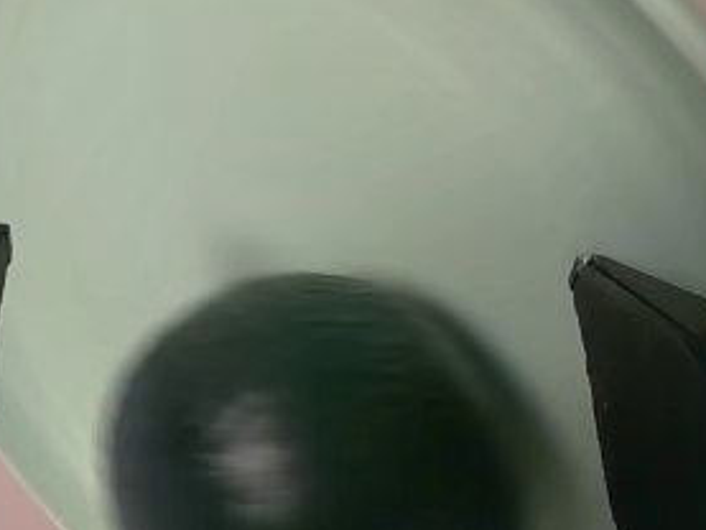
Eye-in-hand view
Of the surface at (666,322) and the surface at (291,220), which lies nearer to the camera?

The surface at (666,322)

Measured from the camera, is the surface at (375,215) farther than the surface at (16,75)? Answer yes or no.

No

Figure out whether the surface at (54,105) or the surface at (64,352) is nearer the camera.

The surface at (54,105)

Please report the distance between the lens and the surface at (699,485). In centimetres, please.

9.9 cm

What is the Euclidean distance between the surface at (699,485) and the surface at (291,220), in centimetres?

7.4 cm

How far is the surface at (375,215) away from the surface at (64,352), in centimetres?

9.5 cm

